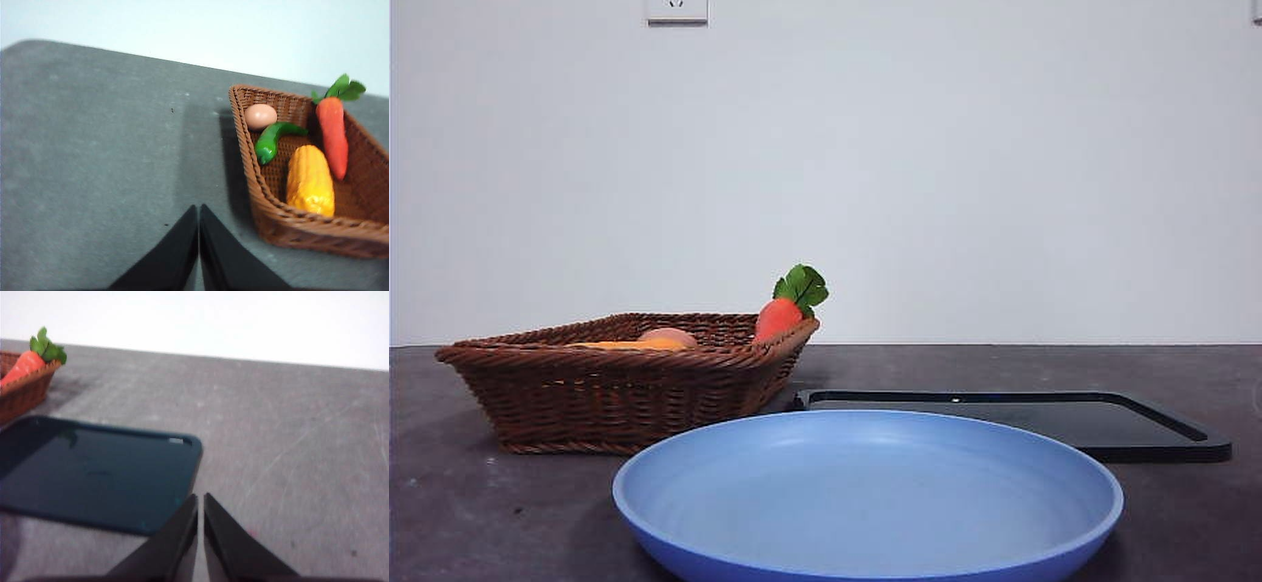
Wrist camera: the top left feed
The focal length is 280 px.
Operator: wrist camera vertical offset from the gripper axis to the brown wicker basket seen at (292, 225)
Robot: 65 mm down.
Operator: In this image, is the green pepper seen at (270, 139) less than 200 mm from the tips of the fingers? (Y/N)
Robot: N.
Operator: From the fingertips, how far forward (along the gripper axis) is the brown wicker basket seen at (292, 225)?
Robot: About 78 mm.
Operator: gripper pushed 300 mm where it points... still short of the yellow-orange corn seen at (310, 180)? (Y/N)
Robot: N.
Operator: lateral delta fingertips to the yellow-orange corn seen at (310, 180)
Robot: 111 mm to the right.
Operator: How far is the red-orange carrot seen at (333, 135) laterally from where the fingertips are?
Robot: 195 mm to the right.
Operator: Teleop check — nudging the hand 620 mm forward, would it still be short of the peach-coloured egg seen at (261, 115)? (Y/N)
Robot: N.
